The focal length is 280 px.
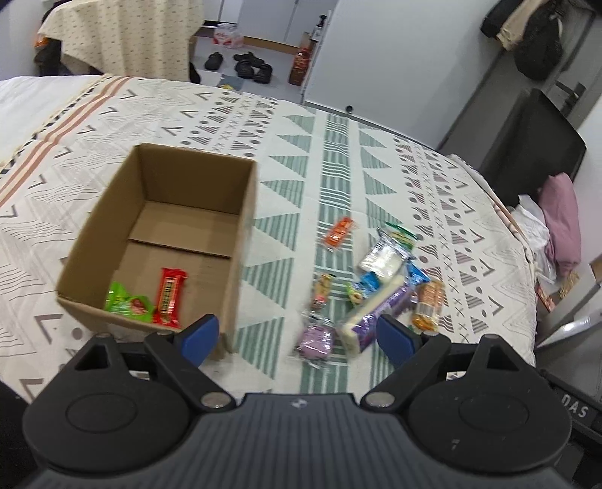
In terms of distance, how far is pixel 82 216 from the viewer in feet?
0.99

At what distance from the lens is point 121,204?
0.27 meters

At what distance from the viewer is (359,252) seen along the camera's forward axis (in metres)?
0.40

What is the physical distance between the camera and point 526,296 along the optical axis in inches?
16.31

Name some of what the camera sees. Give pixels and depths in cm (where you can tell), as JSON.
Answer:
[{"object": "open cardboard box", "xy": [241, 226], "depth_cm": 24.1}, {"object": "green packet", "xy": [124, 305], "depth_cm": 23.3}, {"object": "pink cushion", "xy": [563, 222]}, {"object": "red snack bar", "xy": [169, 297], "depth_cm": 26.1}]

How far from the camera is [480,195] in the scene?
59.0 centimetres

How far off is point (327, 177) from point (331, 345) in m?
0.30

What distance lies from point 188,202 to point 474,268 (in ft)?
1.61

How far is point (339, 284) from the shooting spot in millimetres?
356

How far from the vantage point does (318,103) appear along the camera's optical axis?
1542 mm

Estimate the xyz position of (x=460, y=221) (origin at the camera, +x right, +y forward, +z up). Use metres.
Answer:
(0.343, 0.520, 0.062)

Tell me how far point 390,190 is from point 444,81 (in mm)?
1319

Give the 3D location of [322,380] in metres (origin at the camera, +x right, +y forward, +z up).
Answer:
(0.026, 0.282, -0.142)

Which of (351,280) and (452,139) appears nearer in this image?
(351,280)

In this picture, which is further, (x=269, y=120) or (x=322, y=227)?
(x=269, y=120)

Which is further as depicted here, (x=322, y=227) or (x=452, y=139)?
(x=452, y=139)

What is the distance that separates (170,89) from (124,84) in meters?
0.14

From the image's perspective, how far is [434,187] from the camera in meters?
0.57
